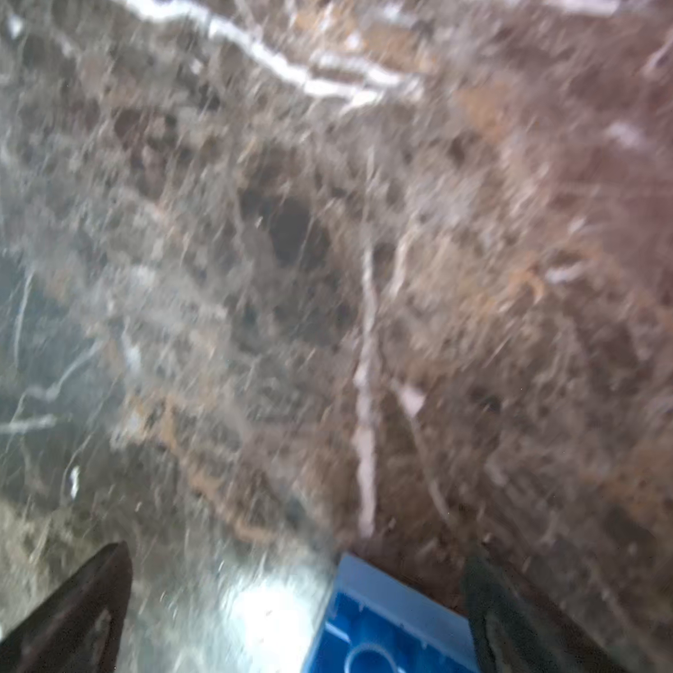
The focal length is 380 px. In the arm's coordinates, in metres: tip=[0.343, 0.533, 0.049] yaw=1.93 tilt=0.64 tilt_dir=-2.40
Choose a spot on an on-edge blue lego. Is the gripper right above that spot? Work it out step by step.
On-edge blue lego: at (385, 629)
Where the gripper would land: (311, 528)
Gap right in the image ≈ 0.023 m
Gap up in the image ≈ -0.016 m
Image right, in the arm's axes = (cos(yaw), sin(yaw)) = (cos(1.93), sin(1.93)) = (-0.352, 0.936)
Image up, in the arm's axes = (-sin(yaw), cos(yaw)) = (-0.936, -0.352)
Move = gap right × image right + gap up × image up = 0.023 × (-0.352, 0.936) + (-0.016) × (-0.936, -0.352) = (0.007, 0.027) m
Target = tip + move = (0.343, 0.533) + (0.007, 0.027) = (0.350, 0.560) m
Distance to move = √(0.007² + 0.027²) = 0.028 m
Lined up (within 0.02 m)? 0.028 ≥ 0.02, so no
